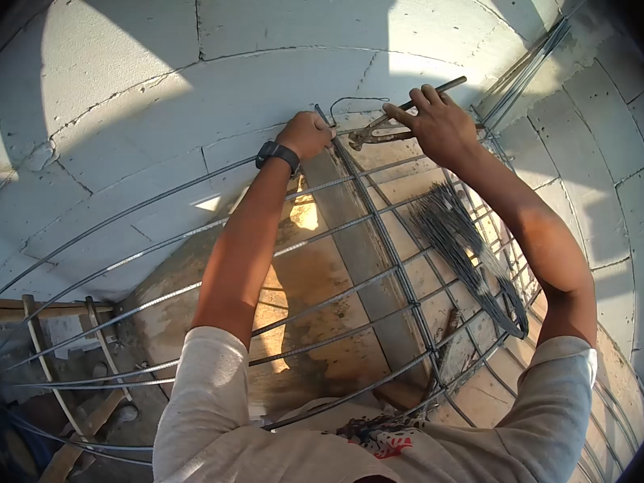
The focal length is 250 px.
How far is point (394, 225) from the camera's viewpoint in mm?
478

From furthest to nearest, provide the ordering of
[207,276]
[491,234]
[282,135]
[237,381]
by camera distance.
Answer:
1. [491,234]
2. [282,135]
3. [207,276]
4. [237,381]

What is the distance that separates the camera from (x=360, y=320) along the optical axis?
23.94 inches

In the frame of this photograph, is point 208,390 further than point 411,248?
No

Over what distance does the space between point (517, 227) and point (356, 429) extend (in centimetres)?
35.2

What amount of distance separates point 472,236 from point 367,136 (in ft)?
1.031

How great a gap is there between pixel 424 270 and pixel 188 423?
0.466 meters

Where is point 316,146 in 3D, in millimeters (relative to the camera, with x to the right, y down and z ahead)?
(-9, -154, 380)

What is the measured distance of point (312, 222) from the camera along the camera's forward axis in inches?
25.56

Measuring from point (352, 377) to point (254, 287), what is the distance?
46.6 centimetres

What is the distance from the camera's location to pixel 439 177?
55.3 cm

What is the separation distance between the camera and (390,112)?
361mm

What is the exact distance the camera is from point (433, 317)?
449mm

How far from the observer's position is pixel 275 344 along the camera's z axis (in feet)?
2.255

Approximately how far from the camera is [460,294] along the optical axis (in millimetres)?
486

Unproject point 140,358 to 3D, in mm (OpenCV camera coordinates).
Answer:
(-1050, 672, 1025)

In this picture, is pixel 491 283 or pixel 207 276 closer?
pixel 207 276

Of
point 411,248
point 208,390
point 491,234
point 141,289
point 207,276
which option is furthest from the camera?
point 141,289

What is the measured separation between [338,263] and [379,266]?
15.6 cm

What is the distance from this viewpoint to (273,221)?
345 millimetres

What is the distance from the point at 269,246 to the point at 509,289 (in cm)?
56.0

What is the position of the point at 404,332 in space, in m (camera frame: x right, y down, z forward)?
(0.174, 0.189, 0.475)
